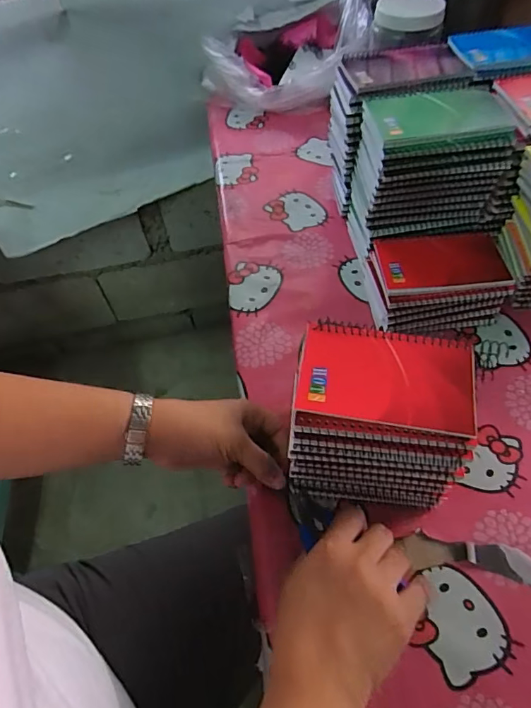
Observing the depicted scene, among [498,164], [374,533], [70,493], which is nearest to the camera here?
[374,533]

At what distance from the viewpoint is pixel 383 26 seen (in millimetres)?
658

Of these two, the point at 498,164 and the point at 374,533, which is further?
the point at 498,164

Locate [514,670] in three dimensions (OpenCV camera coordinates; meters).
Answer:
(0.187, 0.237, 0.345)

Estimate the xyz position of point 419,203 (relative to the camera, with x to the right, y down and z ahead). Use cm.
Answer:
(16.8, -16.5, 50.3)

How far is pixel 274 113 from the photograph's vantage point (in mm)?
780

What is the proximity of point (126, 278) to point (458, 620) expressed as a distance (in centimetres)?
108.0

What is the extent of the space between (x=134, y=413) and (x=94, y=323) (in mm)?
1051

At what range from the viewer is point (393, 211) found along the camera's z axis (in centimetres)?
50.9

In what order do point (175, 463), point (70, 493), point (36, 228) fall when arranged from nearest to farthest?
point (175, 463), point (36, 228), point (70, 493)

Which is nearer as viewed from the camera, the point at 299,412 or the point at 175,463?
the point at 299,412

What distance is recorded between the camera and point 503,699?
0.336 meters

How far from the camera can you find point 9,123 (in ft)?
2.900

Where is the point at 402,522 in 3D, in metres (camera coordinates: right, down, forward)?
(0.120, 0.148, 0.405)

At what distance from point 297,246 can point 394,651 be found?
45.9 cm

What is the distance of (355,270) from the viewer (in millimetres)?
584

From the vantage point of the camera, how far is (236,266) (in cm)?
59.9

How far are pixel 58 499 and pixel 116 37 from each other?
0.975 meters

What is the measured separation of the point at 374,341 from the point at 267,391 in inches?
6.00

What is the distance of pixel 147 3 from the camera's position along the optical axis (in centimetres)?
79.4

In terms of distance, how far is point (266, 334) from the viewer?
0.535m

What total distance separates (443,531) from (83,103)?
3.171 ft
